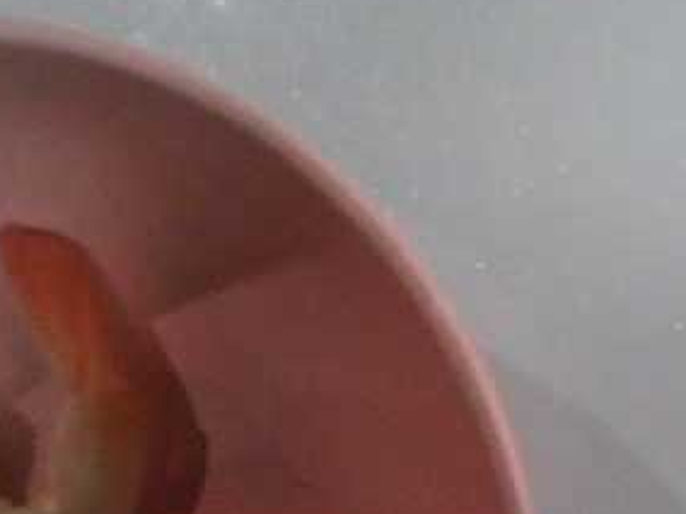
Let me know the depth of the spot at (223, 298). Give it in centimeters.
17.4
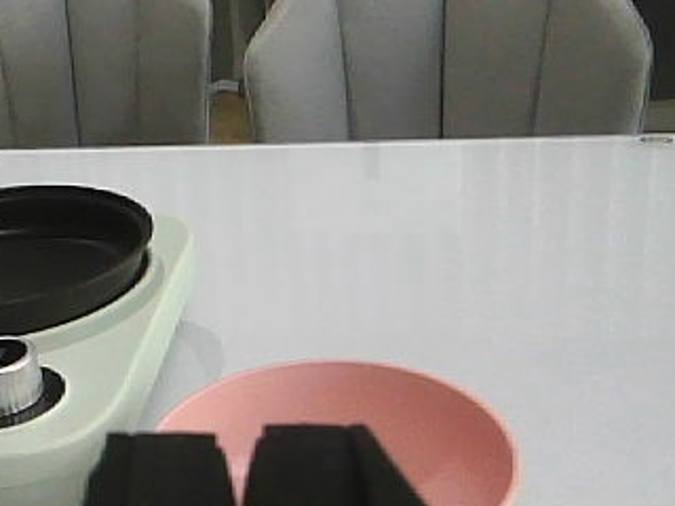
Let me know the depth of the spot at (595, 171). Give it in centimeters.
81.9
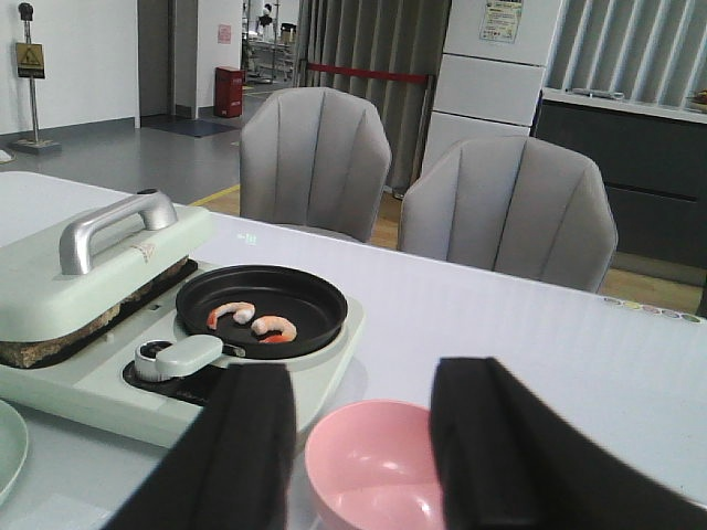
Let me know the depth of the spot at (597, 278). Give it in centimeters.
116.0
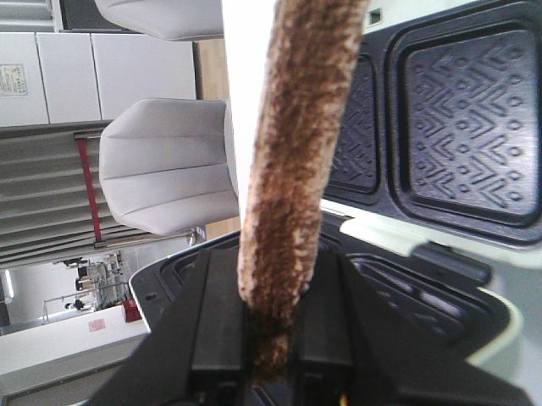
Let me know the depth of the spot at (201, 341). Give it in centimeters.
7.9
